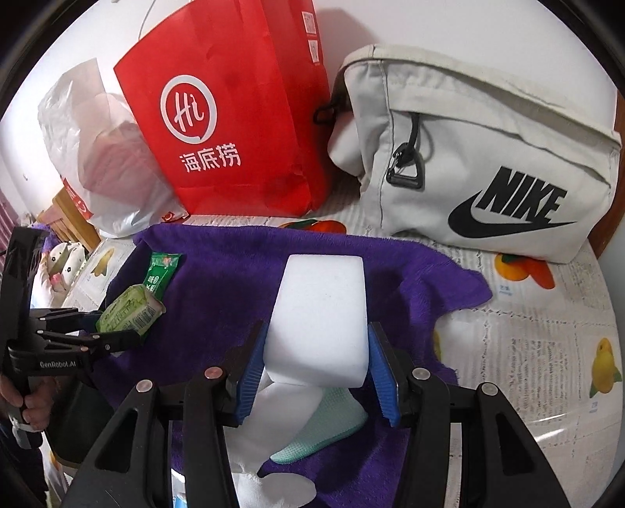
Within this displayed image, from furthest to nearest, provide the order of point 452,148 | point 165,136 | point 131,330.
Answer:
point 165,136
point 131,330
point 452,148

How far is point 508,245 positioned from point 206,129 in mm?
324

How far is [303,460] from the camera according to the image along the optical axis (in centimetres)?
11.8

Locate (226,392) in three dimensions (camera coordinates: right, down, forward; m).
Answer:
(-0.030, 0.042, 0.068)

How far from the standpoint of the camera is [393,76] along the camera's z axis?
5.47 inches

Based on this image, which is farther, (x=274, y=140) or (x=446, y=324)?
(x=274, y=140)

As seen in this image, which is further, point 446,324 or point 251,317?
point 251,317

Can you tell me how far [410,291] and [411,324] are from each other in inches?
0.97

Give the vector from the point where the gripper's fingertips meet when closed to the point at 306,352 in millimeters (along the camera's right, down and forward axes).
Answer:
(-6, 2, -27)

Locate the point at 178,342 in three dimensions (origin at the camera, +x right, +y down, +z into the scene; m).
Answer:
(-0.132, 0.073, 0.192)

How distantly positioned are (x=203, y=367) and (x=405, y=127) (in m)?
0.26

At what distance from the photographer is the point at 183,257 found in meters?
0.26

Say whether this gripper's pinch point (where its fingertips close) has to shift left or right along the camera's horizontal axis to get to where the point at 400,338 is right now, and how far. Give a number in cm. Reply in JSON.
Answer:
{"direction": "right", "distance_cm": 5.2}

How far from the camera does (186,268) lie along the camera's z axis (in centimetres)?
25.1

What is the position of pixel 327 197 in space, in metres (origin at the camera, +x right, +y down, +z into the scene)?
(0.011, -0.083, 0.287)

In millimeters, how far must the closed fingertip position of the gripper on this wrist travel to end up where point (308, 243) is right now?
94

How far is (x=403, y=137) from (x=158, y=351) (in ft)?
0.97

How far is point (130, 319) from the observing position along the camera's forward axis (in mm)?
175

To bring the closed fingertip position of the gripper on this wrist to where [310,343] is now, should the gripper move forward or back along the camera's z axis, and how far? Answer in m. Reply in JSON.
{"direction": "back", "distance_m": 0.023}

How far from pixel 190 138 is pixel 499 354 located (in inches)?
14.40

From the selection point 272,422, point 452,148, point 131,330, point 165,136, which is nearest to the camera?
point 272,422

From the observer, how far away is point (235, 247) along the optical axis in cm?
23.5

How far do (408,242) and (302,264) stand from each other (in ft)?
0.29

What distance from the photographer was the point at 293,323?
4.47 inches

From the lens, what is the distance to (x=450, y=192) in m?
0.17

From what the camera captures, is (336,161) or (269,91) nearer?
(269,91)

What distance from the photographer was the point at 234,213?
30.3cm
